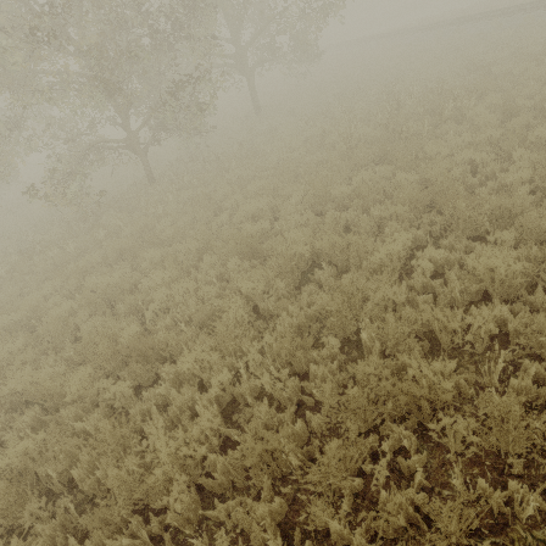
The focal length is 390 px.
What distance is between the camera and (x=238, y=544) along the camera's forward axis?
3.79 meters

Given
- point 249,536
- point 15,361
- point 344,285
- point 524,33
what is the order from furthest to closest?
1. point 524,33
2. point 15,361
3. point 344,285
4. point 249,536

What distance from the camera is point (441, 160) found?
8174 mm

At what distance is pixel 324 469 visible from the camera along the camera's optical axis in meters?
3.67

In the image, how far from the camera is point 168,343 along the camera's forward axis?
623 centimetres

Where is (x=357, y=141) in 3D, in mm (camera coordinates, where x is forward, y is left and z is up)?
(12095, -2693, 4125)

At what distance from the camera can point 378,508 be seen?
341 centimetres

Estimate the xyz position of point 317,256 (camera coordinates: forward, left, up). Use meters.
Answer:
(7.46, -0.88, 0.32)

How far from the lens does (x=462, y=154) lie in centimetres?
823

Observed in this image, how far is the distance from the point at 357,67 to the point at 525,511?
26125 mm

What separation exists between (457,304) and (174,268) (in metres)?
5.71

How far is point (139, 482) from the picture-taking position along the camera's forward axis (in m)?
4.48

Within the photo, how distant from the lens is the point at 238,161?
13676 mm

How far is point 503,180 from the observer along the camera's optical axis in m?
7.10

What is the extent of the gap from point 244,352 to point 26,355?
4.29 metres

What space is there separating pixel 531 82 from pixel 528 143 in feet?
14.8

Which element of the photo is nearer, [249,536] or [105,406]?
[249,536]

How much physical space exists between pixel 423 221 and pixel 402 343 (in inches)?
116

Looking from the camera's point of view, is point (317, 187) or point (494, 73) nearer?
point (317, 187)

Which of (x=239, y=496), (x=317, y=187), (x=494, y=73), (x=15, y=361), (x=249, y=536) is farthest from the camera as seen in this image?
(x=494, y=73)

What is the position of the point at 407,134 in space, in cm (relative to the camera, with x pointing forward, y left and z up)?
(1046, -372, 380)

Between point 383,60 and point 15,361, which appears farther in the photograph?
point 383,60
